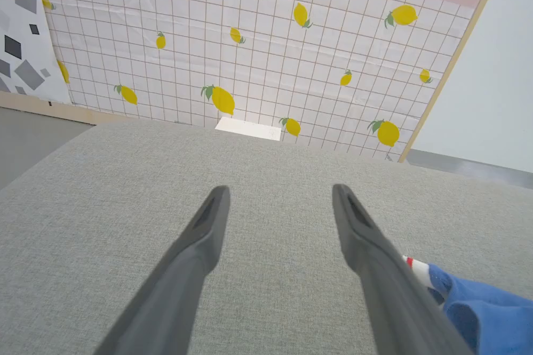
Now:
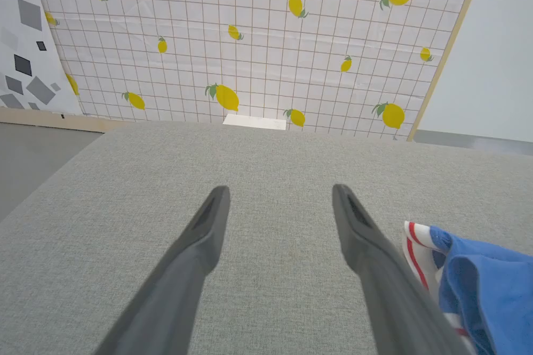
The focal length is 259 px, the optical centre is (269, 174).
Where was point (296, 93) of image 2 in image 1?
[293, 102]
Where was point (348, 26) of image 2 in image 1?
[351, 41]
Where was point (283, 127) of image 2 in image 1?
[277, 135]
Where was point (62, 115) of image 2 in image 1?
[49, 102]
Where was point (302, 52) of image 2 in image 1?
[303, 62]
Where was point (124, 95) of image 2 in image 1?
[116, 87]
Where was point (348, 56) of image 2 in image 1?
[348, 71]
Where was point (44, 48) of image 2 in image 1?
[36, 31]
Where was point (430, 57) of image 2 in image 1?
[429, 79]
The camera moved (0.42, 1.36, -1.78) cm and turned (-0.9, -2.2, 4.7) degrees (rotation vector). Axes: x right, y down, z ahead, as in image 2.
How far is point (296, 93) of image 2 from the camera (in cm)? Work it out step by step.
Same point in image 1: (293, 102)
Lens distortion: small
With the camera's turn undone = (293, 102) rotated by (0.9, 2.2, -4.7) degrees = (297, 95)
Parallax in y = 95 - 93 = 2 px, too small to triangulate
Estimated depth ≈ 89.9 cm
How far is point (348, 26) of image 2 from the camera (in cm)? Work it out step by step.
Same point in image 1: (351, 41)
Lens distortion: small
With the camera's turn undone = (351, 41) rotated by (0.9, 2.2, -4.7) degrees = (351, 27)
Parallax in x = 351 - 348 = 3 px, too small to triangulate
Estimated depth ≈ 76.6 cm
